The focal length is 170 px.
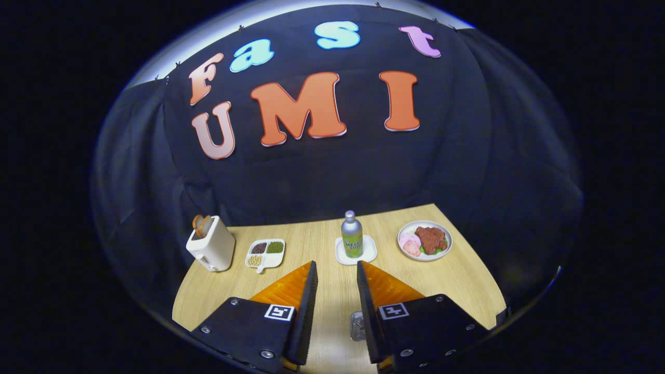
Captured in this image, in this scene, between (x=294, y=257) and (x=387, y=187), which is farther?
(x=387, y=187)

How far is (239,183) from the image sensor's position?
30.52 inches

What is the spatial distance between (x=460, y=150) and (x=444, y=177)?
176 millimetres

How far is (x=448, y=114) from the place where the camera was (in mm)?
548

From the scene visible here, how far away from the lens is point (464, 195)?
2.496 ft

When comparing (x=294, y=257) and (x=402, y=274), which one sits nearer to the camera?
(x=402, y=274)

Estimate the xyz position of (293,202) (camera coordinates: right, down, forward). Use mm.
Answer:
(-212, 50, 816)

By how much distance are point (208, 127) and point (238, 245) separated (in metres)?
0.671

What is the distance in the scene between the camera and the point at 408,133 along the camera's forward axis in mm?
612

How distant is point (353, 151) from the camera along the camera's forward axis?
2.177 ft

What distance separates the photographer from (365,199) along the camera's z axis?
2.595 ft

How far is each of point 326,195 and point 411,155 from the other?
0.431 m

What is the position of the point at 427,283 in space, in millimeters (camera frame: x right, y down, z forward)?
(261, 296, 372)

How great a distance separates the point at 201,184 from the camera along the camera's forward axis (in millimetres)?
802

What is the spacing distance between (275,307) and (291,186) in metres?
0.733

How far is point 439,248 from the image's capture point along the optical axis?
45.7 centimetres

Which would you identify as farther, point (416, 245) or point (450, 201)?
point (450, 201)
